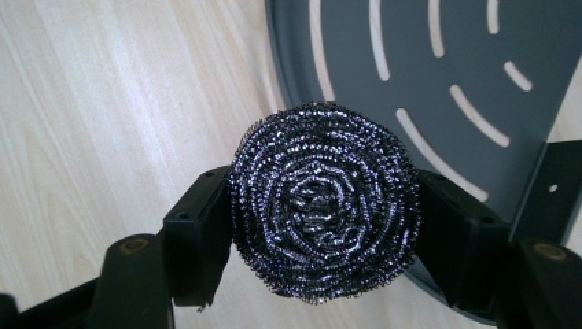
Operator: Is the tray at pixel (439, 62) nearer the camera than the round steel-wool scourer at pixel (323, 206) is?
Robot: No.
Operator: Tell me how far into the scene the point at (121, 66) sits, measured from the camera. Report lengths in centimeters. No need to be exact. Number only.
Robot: 20
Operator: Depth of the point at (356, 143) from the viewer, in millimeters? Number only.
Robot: 81
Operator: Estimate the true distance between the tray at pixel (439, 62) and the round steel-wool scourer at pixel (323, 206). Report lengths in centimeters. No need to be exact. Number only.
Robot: 17
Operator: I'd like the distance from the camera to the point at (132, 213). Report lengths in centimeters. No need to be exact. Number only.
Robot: 20
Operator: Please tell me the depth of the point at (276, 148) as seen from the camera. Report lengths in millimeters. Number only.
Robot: 81
